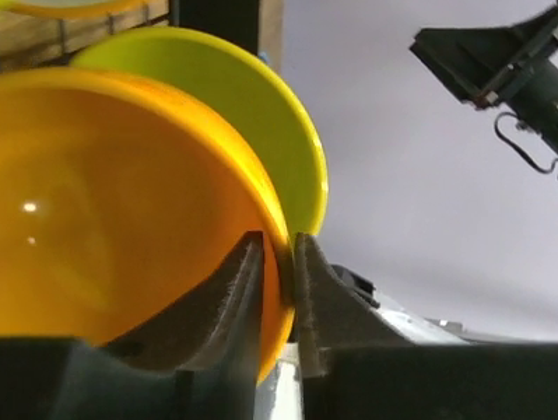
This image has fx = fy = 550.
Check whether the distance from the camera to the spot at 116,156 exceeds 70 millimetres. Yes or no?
Yes.
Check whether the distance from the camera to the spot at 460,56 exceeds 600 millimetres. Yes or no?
No.
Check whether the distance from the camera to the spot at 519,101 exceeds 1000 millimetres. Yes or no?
No.
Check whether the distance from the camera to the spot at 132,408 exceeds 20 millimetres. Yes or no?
Yes.
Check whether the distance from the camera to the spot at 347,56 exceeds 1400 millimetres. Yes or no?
No.
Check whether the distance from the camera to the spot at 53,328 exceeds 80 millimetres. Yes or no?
Yes.
